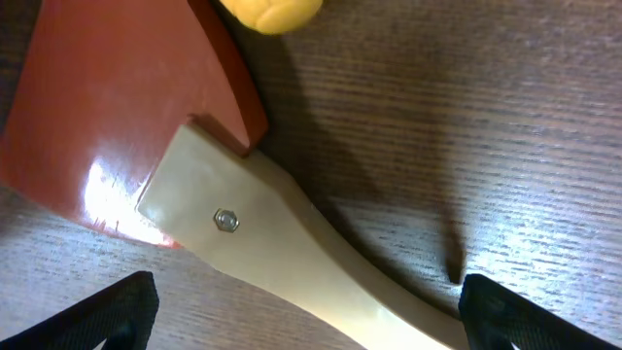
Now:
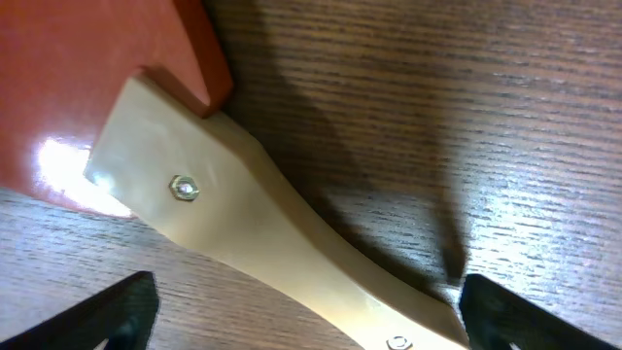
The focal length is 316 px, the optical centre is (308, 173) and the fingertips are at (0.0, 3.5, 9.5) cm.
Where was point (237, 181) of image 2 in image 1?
[274, 212]
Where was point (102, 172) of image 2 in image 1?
[154, 206]
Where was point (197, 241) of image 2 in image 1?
[236, 269]
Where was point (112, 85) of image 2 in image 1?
[165, 131]
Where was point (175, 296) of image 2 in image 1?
[206, 318]
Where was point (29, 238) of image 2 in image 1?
[77, 260]
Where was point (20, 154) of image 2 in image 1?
[82, 189]
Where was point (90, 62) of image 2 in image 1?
[147, 111]
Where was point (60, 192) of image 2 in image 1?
[115, 225]
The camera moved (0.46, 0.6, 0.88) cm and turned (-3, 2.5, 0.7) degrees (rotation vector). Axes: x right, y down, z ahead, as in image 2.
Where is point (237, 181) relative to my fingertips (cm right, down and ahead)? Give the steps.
In image 1: (274, 212)
Lens distortion: small
Without the rotation = (274, 212) rotated by (3, -2.5, -0.7) degrees = (261, 196)
Disparity in x = 261 − 237 = 24 px
Pixels from centre = 261 − 308 = -47 px
Depth = (focal length × move right − pixels from centre × move ahead) / disparity = (316 × 0.46 − (-47) × 0.88) / 24 = (145.36 − (-41.36)) / 24 = 186.72 / 24 = 7.8 cm
Right of the camera = (x − centre x) × depth / focal length = (237 − 308) × 7.8 / 316 = -1.8 cm
Down from the camera = (y − centre y) × depth / focal length = (181 − 173) × 7.8 / 316 = 0.2 cm
From the fingertips = (right, down, depth) − fingertips = (-1.8, 0.2, 7.8) − (0.0, 3.5, 9.5) = (-1.8, -3.3, -1.7) cm
Is that point where the fingertips would close? no
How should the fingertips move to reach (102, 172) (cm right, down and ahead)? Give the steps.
In image 1: (154, 206)
Lens distortion: small
Without the rotation = (154, 206) rotated by (3, -2.5, -0.7) degrees = (138, 192)
Disparity in x = 138 − 102 = 36 px
Pixels from centre = 138 − 308 = -170 px
Depth = (focal length × move right − pixels from centre × move ahead) / disparity = (316 × 0.46 − (-170) × 0.88) / 36 = (145.36 − (-149.6)) / 36 = 294.96 / 36 = 8.2 cm
Right of the camera = (x − centre x) × depth / focal length = (102 − 308) × 8.2 / 316 = -5.3 cm
Down from the camera = (y − centre y) × depth / focal length = (172 − 173) × 8.2 / 316 = 0.0 cm
From the fingertips = (right, down, depth) − fingertips = (-5.3, 0.0, 8.2) − (0.0, 3.5, 9.5) = (-5.3, -3.5, -1.3) cm
Is that point where the fingertips would close? no
